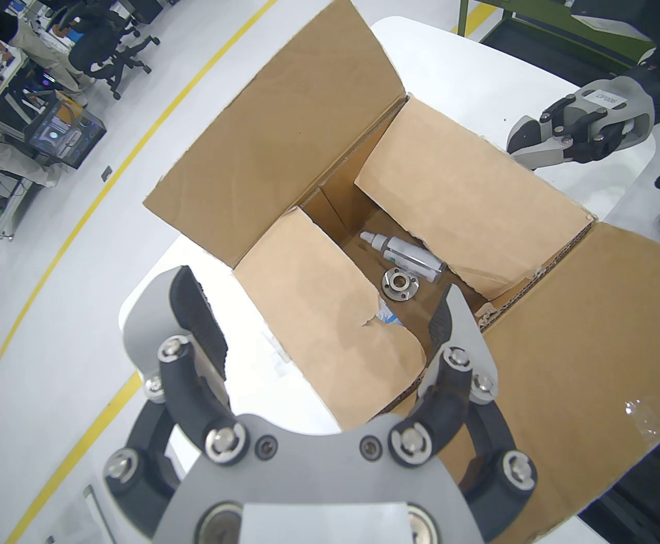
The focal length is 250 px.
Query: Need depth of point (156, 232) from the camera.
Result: approximately 5.0 feet
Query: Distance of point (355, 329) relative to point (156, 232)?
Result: approximately 5.6 feet
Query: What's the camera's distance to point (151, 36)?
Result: approximately 7.4 feet
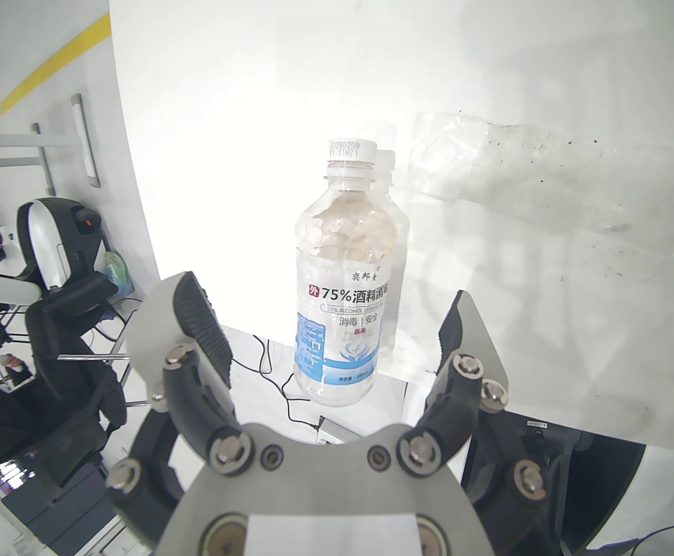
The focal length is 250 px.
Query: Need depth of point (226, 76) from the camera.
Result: approximately 0.7 feet
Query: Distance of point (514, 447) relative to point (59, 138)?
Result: approximately 7.5 feet
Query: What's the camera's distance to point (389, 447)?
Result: approximately 0.2 feet
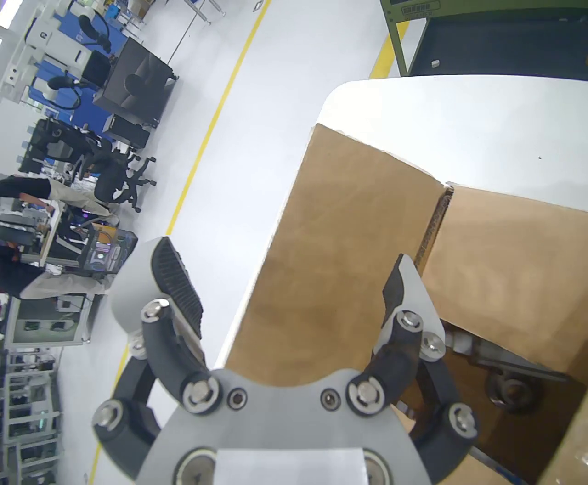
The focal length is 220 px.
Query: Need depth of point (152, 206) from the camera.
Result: approximately 7.9 feet
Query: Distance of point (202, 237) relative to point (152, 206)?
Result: approximately 3.7 feet
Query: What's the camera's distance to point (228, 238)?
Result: approximately 5.1 feet
